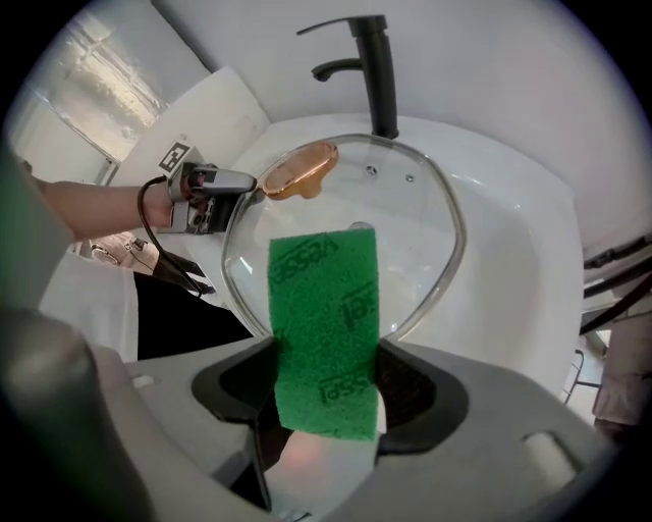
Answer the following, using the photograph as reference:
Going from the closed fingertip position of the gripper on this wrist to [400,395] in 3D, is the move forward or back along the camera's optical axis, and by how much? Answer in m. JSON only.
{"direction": "back", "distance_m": 0.042}

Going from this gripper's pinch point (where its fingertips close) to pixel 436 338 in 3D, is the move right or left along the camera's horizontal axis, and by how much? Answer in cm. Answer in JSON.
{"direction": "right", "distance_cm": 11.8}

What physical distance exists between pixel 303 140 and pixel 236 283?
0.31 m

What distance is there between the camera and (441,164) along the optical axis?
16.0 cm

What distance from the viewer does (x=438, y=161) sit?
0.16 m

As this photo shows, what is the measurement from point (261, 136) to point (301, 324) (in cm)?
51.4

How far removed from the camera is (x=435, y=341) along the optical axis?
125 mm

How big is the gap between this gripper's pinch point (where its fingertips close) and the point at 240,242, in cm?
19.3

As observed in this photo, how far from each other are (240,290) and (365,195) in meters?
0.22

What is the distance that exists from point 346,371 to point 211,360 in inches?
3.31

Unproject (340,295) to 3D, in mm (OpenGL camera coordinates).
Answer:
(9, -21, -95)

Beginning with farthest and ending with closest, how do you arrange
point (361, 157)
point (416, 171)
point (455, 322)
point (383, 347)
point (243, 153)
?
1. point (243, 153)
2. point (361, 157)
3. point (416, 171)
4. point (455, 322)
5. point (383, 347)

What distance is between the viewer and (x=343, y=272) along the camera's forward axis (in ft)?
0.31

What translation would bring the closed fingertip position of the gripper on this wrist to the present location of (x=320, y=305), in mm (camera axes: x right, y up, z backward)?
(3, 25, 10)

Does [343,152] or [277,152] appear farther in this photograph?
[277,152]

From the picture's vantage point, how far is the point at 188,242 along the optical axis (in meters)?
0.29

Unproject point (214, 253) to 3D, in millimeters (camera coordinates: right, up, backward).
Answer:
(-192, 14, -231)

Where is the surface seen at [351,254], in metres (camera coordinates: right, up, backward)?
(0.016, 0.004, -0.096)

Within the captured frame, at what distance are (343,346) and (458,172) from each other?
9.71 inches

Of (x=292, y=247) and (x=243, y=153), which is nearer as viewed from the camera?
(x=292, y=247)

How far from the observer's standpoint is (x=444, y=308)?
13.0 cm

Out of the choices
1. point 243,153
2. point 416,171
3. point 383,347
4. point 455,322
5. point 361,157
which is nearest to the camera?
point 383,347

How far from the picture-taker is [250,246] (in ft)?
0.72

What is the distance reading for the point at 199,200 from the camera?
0.20 metres

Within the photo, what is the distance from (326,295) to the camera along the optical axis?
0.10 metres

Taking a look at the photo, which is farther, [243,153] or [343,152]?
[243,153]

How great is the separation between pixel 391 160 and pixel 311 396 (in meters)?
0.29
